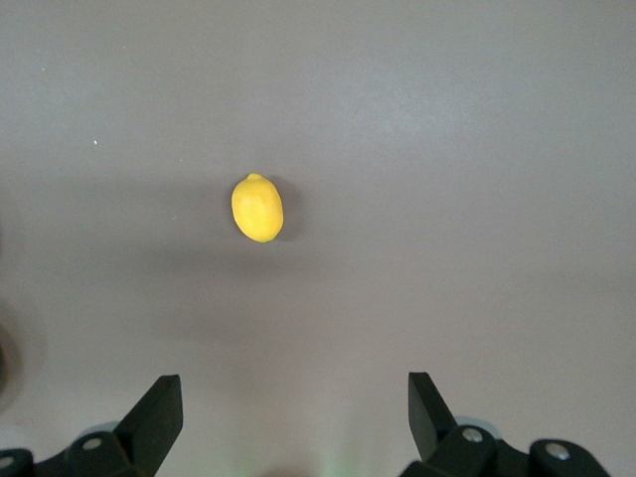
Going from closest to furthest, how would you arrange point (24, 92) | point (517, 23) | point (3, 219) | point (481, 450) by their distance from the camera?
point (481, 450), point (517, 23), point (24, 92), point (3, 219)

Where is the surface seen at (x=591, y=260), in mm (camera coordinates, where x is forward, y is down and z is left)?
(547, 30, -390)

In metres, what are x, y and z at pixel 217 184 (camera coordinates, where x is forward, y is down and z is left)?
(0.533, -0.077, 0.143)

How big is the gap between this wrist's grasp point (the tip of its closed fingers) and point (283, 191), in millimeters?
392

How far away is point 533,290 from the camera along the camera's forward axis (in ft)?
1.836

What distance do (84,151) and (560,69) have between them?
2.100 feet

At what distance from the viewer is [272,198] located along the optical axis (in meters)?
0.489

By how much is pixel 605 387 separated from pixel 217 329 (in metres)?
0.611

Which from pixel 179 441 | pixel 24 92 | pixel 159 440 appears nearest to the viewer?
pixel 159 440

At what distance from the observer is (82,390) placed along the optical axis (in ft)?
2.017

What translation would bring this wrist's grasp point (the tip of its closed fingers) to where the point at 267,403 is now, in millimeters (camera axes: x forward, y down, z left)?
(451, 203, 74)

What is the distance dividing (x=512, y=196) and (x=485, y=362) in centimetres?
25.7

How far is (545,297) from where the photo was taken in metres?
0.562

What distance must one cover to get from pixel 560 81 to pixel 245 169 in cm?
42.7

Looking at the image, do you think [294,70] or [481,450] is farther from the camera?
[294,70]

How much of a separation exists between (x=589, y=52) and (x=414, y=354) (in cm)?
46.9

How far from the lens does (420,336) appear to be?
0.581 m

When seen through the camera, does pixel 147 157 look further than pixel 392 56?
Yes

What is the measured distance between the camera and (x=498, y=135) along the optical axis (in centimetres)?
50.8

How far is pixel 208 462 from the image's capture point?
646 millimetres

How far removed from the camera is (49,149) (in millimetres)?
524

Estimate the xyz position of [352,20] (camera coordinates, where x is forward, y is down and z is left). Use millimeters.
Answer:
(479, -275, -40)

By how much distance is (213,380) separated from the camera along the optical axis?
606 millimetres

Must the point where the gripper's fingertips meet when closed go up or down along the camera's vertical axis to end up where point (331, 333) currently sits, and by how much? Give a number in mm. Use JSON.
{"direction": "down", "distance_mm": 81}

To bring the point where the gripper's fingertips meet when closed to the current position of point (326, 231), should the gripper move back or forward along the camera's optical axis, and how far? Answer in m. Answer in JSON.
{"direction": "forward", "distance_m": 0.381}

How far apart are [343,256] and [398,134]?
7.25 inches

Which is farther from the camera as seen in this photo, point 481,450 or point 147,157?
point 147,157
